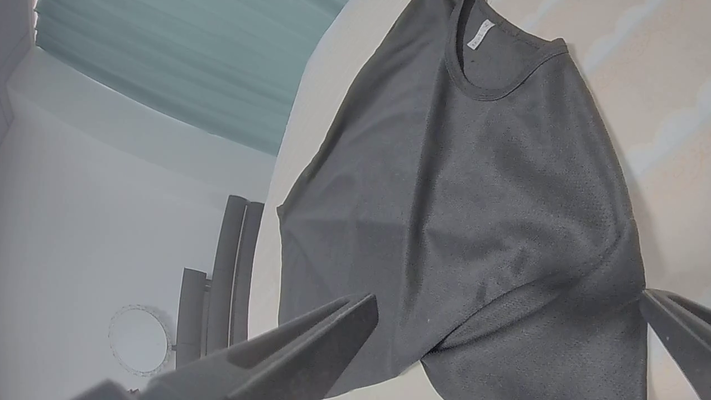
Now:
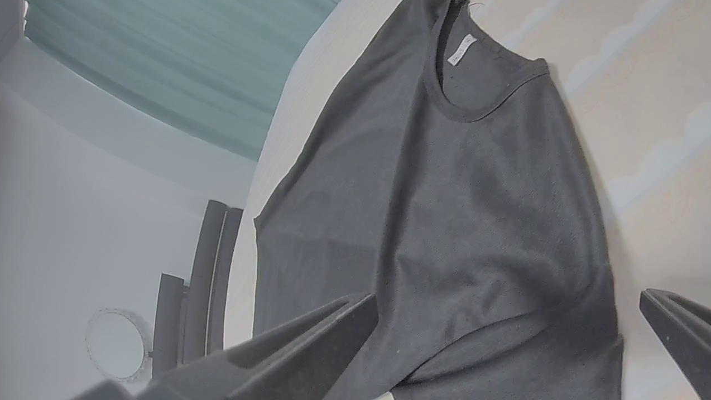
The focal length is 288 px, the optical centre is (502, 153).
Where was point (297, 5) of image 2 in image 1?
[309, 0]
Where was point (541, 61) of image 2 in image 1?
[559, 41]
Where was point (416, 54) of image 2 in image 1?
[435, 41]
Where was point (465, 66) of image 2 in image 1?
[485, 49]
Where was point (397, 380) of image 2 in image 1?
[427, 347]
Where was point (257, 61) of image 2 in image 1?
[272, 58]
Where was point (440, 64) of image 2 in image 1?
[460, 49]
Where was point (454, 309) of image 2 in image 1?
[484, 275]
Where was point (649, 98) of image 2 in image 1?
[663, 71]
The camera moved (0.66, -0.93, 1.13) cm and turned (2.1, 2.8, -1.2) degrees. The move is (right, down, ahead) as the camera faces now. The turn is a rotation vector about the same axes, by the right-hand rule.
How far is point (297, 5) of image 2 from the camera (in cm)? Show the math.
Same point in image 1: (309, 0)
Lens distortion: too large to triangulate
Depth ≈ 129.7 cm
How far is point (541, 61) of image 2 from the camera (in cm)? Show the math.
Same point in image 1: (559, 41)
Lens distortion: small
Corrected for the turn = (559, 41) rotated by (-2.1, -2.8, 1.2) degrees = (546, 55)
Disparity in y = 55 - 61 = -6 px, too small to triangulate
Depth ≈ 19.3 cm
